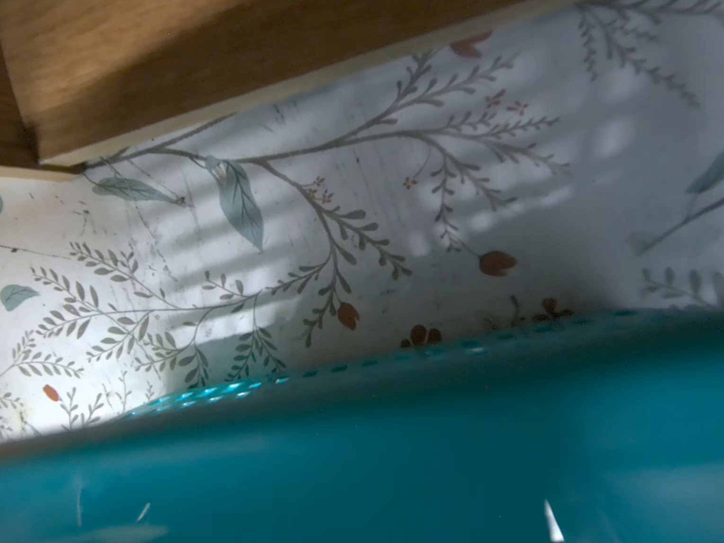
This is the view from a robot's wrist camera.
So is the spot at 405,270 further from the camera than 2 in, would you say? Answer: yep
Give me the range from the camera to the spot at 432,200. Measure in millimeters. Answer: Maybe 119 mm.
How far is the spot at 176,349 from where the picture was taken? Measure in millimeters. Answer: About 133 mm.
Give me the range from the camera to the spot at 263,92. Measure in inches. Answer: Maybe 3.9 in.
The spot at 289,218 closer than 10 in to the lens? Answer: yep
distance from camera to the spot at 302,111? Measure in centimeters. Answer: 11.5 cm or so.
